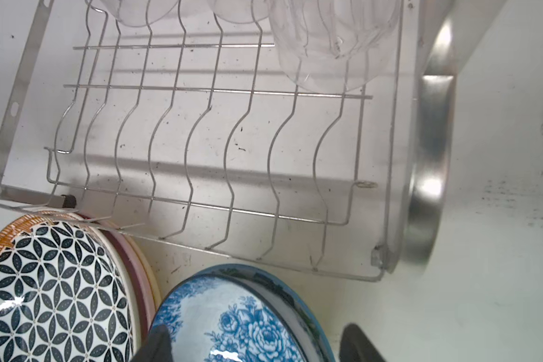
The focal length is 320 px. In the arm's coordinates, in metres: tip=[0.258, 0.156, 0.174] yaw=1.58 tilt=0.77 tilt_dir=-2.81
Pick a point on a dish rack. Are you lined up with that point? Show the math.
Dish rack: at (198, 155)
Spot straight below the gripper: (298, 299)
Offset right in the picture ≈ -0.102 m
Offset up in the picture ≈ 0.102 m
Picture right, in the arm's axes = (cos(yaw), sin(yaw)) = (cos(1.58), sin(1.58)) = (-0.009, 1.000)
Picture up, in the arm's axes = (-sin(yaw), cos(yaw)) = (-1.000, -0.009)
Move = offset right × picture right + offset up × picture up = -0.102 × (-0.009, 1.000) + 0.102 × (-1.000, -0.009) = (-0.101, -0.103) m
New position = tip + move = (0.258, 0.156) + (-0.101, -0.103) = (0.157, 0.053) m
Distance to move = √((-0.101)² + (-0.103)²) = 0.144 m
Lined up (within 0.02 m)? 0.144 ≥ 0.02, so no
